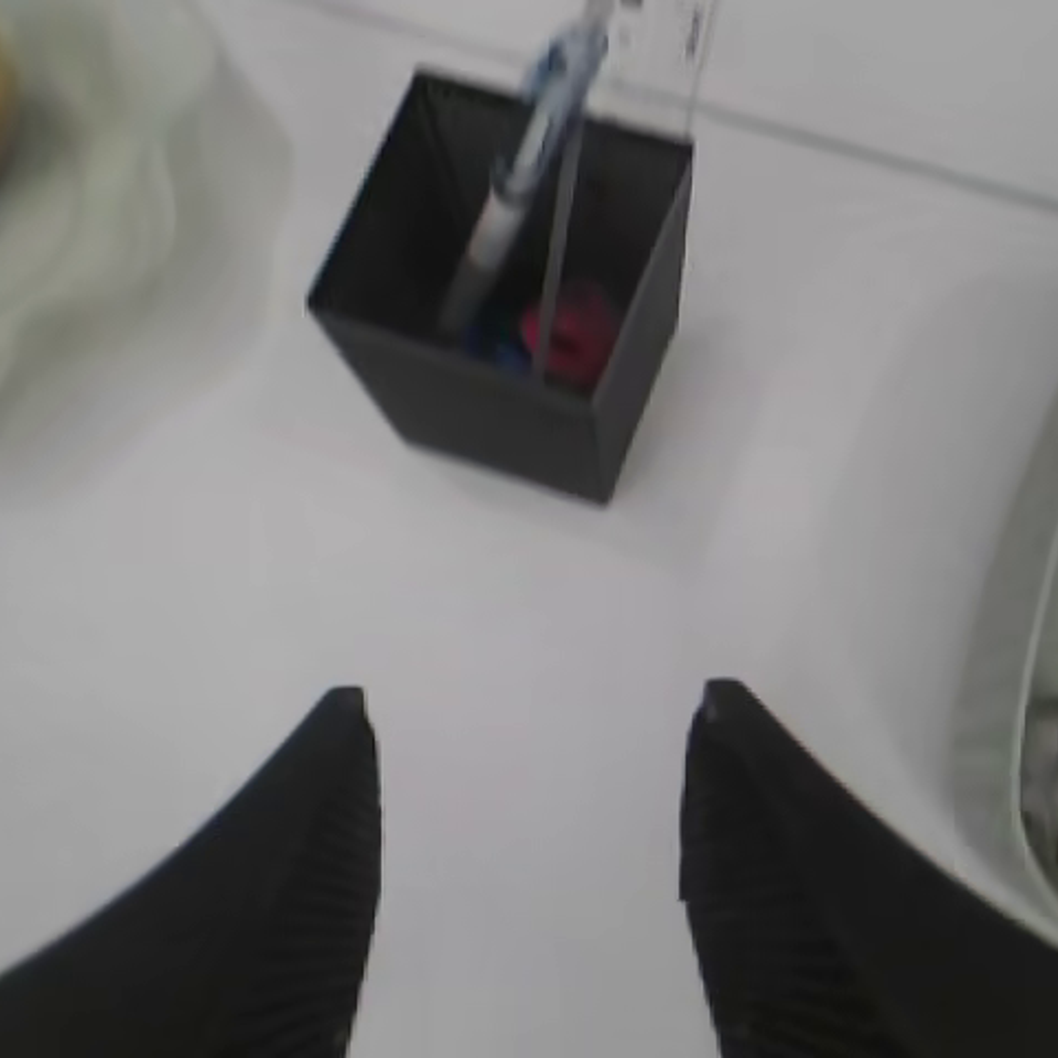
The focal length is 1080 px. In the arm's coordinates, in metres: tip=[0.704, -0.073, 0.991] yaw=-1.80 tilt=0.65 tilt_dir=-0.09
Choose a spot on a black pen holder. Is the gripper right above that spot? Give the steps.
Black pen holder: pixel (543, 428)
Spot straight below the gripper: (584, 724)
Offset right in the picture ≈ -0.007 m
Offset up in the picture ≈ 0.071 m
Picture right, in the arm's axes = (cos(yaw), sin(yaw)) = (cos(-1.80), sin(-1.80)) = (-0.227, -0.974)
Picture up, in the arm's axes = (-sin(yaw), cos(yaw)) = (0.974, -0.227)
Move = offset right * picture right + offset up * picture up = -0.007 * (-0.227, -0.974) + 0.071 * (0.974, -0.227) = (0.071, -0.009) m
Goal = tip + move = (0.704, -0.073) + (0.071, -0.009) = (0.775, -0.082) m
Distance to move = sqrt(0.071^2 + (-0.009)^2) = 0.072 m
Lined up (within 0.02 m)? 0.072 >= 0.02, so no
